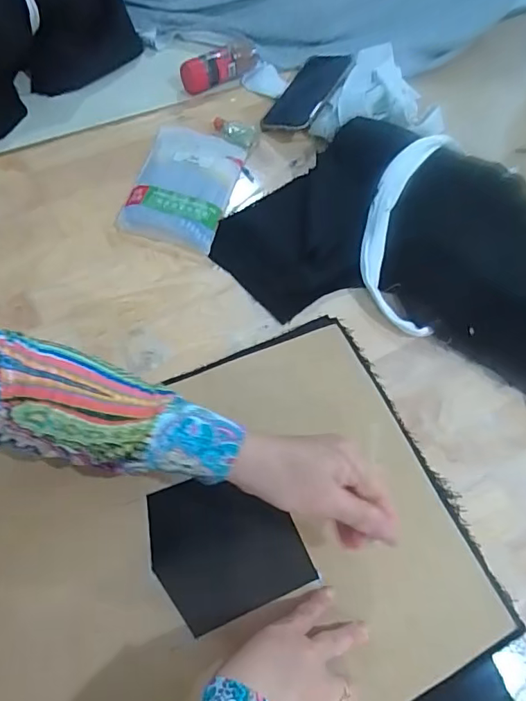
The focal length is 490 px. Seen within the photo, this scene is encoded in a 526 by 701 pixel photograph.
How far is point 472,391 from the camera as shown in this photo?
1.727 feet

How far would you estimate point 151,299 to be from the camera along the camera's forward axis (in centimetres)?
52.3

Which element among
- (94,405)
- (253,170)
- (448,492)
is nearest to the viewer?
(94,405)

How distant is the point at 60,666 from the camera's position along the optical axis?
34.1 centimetres

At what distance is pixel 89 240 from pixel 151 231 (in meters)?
0.07

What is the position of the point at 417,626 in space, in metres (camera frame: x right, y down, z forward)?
(0.120, 0.221, 0.396)

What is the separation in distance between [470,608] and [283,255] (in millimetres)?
377

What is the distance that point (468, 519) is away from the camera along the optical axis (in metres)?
0.45

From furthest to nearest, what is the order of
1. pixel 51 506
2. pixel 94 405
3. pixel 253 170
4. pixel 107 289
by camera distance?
pixel 253 170, pixel 107 289, pixel 51 506, pixel 94 405

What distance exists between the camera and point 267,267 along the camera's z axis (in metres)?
0.55

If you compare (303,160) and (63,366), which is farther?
(303,160)

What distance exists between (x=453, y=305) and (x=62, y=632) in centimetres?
47.3

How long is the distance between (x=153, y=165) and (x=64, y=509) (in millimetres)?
411

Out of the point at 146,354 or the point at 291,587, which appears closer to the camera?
the point at 291,587

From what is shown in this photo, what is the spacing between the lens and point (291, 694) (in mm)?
287

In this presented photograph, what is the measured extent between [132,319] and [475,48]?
2.143 feet

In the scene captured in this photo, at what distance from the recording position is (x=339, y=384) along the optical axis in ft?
1.58

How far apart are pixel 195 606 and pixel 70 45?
2.181 ft

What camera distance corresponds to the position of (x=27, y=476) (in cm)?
40.0

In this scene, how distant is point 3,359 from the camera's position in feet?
1.05

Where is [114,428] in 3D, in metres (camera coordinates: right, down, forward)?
(-0.110, 0.057, 0.345)

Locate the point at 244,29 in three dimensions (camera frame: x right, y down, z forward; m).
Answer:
(-0.033, -0.470, 0.735)

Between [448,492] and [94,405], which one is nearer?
[94,405]
